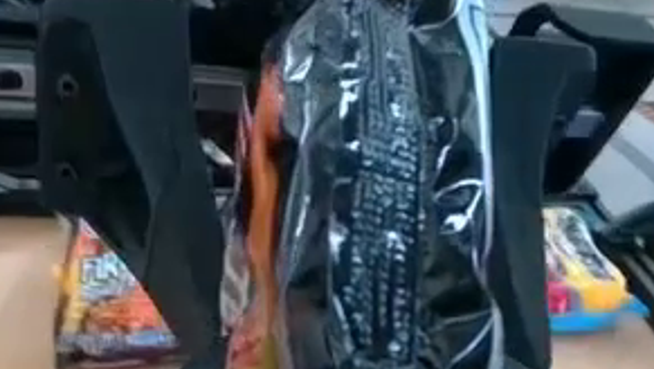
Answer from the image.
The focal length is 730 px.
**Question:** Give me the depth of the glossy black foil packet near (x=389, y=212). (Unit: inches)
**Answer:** Maybe 3 in.

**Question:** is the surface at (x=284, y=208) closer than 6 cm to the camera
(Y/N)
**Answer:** N

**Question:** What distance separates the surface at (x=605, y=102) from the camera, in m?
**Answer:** Close to 0.21 m.

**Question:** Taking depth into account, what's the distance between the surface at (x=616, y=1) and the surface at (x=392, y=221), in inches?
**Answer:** roughly 202 in

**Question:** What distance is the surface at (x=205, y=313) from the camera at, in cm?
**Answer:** It's 13 cm away.

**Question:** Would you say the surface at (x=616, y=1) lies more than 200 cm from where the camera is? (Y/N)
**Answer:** Y

